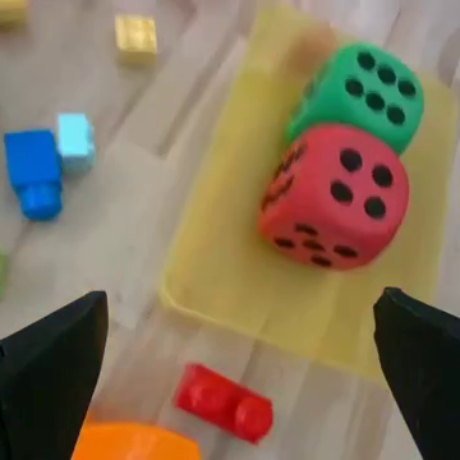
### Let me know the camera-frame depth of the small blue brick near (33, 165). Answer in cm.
27.8 centimeters

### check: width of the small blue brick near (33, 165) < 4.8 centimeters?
Yes

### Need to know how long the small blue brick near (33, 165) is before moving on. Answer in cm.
6.2 centimeters

